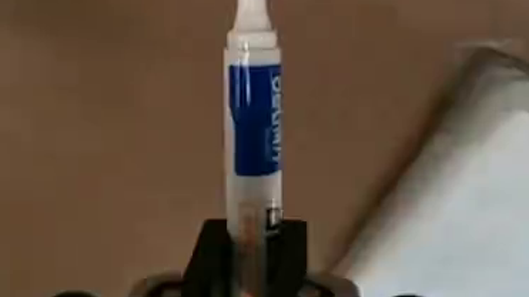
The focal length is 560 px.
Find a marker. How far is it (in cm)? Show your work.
Pixel: (253, 53)
Edges: (227, 174), (281, 173)
Size in pixels = √((281 - 227)² + (174 - 173)²) = 54 px
Actual size ≈ 1.4 cm
Distance from the camera = focal length · actual size / size in pixels = 560 · 1.4 / 54 = 14.5 cm
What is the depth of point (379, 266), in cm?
30.7
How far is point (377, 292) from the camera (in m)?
0.318
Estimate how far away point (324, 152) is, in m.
0.280
